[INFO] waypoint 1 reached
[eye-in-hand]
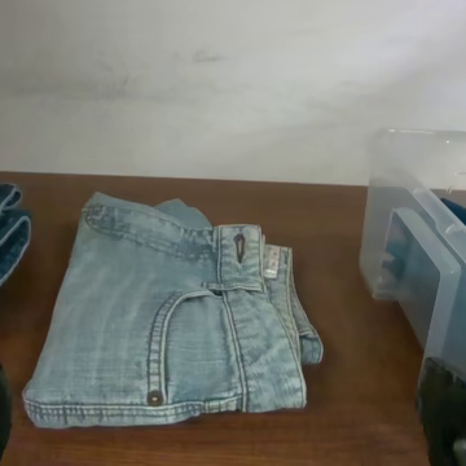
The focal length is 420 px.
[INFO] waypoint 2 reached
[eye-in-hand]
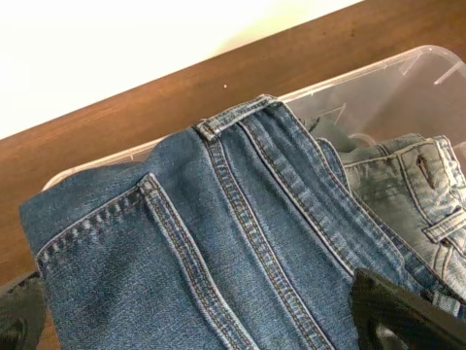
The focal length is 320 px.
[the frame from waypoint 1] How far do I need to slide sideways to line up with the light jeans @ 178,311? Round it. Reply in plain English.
3 centimeters to the left, more or less.
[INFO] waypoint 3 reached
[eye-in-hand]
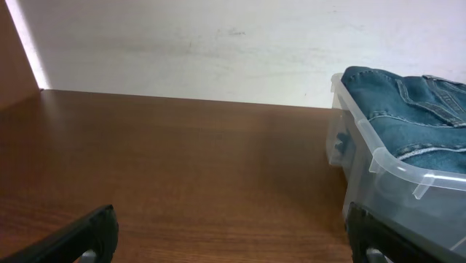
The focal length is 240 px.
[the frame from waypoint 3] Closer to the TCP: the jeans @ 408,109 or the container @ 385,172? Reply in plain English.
The container is closer.
